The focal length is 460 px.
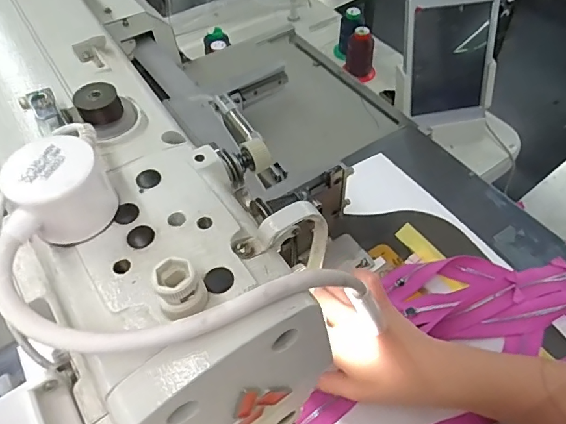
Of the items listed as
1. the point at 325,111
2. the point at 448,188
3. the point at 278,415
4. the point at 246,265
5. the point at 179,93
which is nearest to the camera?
the point at 246,265

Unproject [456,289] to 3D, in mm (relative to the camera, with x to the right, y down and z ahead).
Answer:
(186, 83, 479)

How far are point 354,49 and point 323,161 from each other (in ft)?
1.14

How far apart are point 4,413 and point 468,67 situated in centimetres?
74.9

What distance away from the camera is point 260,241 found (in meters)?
0.22

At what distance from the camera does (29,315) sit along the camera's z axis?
180mm

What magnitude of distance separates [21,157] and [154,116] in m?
0.09

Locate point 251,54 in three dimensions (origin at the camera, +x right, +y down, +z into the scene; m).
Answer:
(-0.054, -0.272, 0.779)

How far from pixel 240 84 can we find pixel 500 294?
41.3 centimetres

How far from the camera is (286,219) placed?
219 millimetres

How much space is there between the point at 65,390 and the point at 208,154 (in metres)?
0.13

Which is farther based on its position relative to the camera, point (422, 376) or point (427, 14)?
point (427, 14)

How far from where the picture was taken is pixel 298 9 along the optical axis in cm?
106.7

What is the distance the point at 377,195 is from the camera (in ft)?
1.97

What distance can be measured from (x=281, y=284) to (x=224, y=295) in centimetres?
2.5

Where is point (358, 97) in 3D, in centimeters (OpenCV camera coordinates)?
(11.9, -18.1, 70.3)

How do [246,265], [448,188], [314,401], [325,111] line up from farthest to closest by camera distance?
[325,111] → [448,188] → [314,401] → [246,265]

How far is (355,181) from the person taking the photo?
615mm

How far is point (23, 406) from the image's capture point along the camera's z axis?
0.619 ft

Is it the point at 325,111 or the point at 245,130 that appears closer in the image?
the point at 245,130

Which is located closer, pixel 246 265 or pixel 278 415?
pixel 246 265

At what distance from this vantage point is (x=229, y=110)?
0.51 metres

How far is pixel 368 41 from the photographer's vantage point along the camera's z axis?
88.0 centimetres
